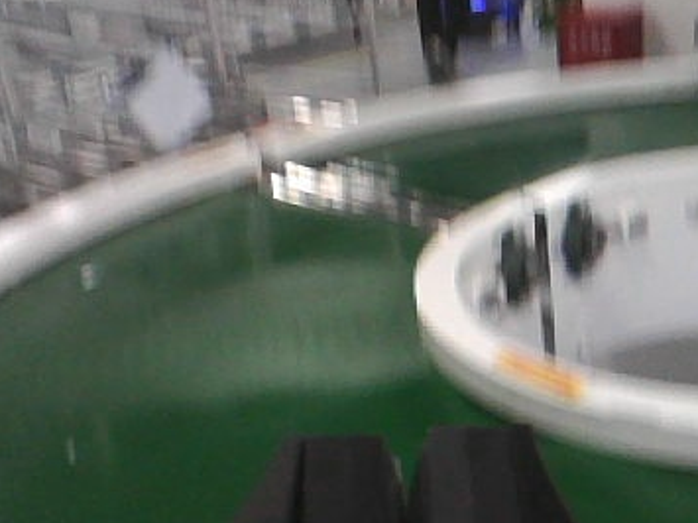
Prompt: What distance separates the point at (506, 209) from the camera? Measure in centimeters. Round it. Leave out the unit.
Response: 106

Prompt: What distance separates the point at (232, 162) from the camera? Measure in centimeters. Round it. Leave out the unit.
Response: 139

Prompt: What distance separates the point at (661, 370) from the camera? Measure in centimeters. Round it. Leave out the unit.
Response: 110

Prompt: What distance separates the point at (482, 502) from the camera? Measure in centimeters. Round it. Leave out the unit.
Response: 10

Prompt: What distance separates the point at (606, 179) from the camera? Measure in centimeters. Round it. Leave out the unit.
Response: 111

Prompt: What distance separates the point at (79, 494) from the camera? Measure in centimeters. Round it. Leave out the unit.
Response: 70

